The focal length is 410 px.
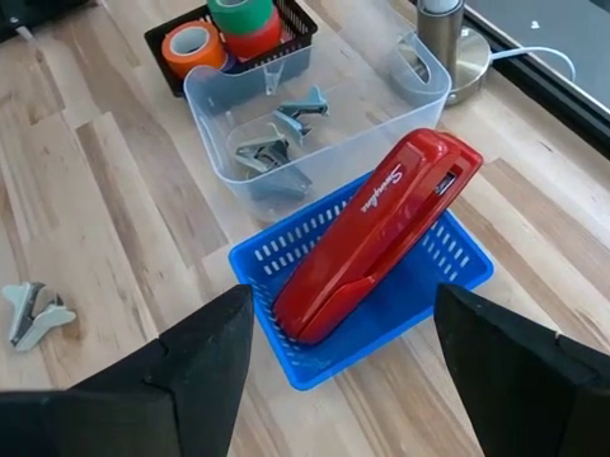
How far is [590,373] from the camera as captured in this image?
0.061 m

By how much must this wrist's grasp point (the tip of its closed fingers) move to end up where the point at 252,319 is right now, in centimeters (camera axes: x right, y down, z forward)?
(-2.6, 0.4, -0.8)

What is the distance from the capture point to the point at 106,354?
344 millimetres

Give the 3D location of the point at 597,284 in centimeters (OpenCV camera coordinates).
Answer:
(22.5, 4.3, 31.1)

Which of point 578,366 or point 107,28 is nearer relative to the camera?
point 578,366

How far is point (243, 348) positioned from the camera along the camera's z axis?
0.093m

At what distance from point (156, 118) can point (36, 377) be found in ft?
0.904

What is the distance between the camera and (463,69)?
0.394 m

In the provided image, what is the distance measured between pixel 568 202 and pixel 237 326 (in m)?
0.351

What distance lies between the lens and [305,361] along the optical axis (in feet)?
0.983

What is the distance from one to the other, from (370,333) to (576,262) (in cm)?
17.4

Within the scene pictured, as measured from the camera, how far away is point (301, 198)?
1.199 feet

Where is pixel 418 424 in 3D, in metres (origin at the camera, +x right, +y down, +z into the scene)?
(0.080, 0.138, 0.289)

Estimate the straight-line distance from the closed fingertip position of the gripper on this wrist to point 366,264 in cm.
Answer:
15.5

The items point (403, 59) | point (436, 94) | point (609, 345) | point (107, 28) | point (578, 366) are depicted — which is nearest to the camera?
point (578, 366)

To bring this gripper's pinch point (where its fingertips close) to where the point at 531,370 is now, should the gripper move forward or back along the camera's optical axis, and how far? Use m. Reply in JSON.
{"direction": "back", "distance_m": 0.041}

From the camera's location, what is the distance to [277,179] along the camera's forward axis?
0.319m

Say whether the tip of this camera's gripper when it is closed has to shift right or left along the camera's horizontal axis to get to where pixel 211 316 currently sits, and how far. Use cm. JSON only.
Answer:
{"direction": "left", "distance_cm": 3.2}

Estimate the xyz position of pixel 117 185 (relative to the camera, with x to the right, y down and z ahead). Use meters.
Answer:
(-0.190, -0.043, 0.422)

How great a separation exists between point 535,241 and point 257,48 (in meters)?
0.323

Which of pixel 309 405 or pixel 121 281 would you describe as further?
pixel 121 281

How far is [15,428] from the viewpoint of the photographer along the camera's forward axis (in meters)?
0.036

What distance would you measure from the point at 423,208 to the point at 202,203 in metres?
0.225

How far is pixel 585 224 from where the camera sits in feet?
1.093

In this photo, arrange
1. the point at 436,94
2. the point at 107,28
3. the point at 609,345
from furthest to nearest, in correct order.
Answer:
1. the point at 107,28
2. the point at 436,94
3. the point at 609,345

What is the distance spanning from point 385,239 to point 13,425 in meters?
0.230

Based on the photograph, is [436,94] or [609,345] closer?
[609,345]
